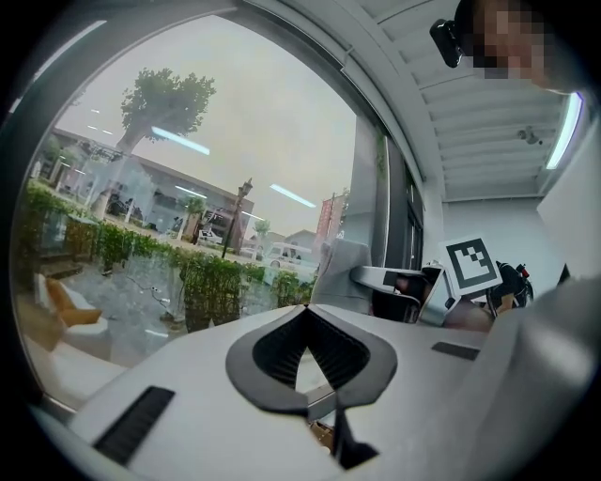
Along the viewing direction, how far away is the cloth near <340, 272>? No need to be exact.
It's 20 cm away.
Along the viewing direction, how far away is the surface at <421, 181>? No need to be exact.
It's 138 cm away.
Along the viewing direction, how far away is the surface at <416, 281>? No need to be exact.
It's 13 cm away.
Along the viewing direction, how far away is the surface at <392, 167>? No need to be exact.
It's 97 cm away.
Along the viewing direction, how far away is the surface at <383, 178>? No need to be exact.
It's 100 cm away.
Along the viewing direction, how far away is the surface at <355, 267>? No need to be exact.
It's 20 cm away.
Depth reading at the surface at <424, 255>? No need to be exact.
Looks like 134 cm.
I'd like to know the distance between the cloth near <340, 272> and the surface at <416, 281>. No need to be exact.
~10 cm
